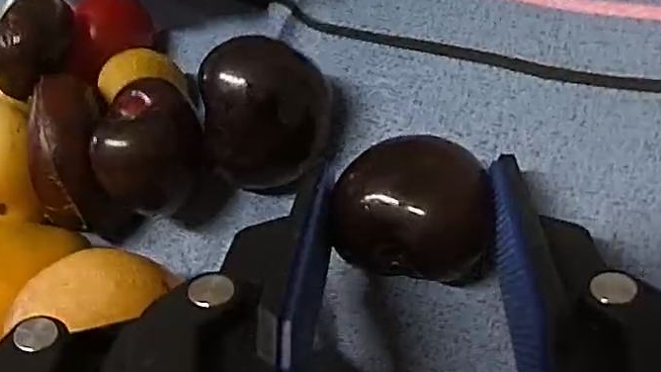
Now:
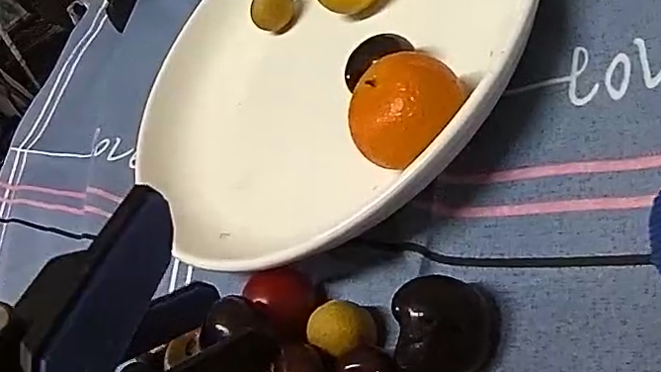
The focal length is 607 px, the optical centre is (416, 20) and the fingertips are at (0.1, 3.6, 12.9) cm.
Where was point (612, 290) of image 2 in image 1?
[526, 108]
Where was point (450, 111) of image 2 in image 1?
out of view
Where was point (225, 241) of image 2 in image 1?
out of view
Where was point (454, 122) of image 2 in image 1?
out of view
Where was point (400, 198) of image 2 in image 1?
out of view
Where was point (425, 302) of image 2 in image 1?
[252, 68]
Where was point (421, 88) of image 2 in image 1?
out of view
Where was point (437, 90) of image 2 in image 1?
out of view
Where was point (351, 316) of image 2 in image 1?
[153, 64]
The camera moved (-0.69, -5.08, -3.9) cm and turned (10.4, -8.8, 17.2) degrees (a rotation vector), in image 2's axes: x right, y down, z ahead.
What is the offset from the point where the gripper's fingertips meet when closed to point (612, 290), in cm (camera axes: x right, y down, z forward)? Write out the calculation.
Match in image 1: (526, 108)
Lens distortion: too large to triangulate
Depth by eye ≈ 16.3 cm
Right of the camera ≈ 5.9 cm
Down from the camera ≈ 8.1 cm
Offset = (right, down, depth) - fingertips = (5.9, 8.1, 16.3) - (0.1, 3.6, 12.9) = (5.8, 4.5, 3.4) cm
Is that point where the fingertips would close? no
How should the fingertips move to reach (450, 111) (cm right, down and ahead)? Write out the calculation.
Match in image 1: out of view, so can't triangulate
Depth by eye ≈ 21.0 cm
Right of the camera = (x - centre x) · depth / focal length = (450 - 416) · 21.0 / 607 = 1.2 cm
Down from the camera = (y - centre y) · depth / focal length = (111 - 20) · 21.0 / 607 = 3.1 cm
Offset = (right, down, depth) - fingertips = (1.2, 3.1, 21.0) - (0.1, 3.6, 12.9) = (1.1, -0.5, 8.1) cm
Is that point where the fingertips would close? no
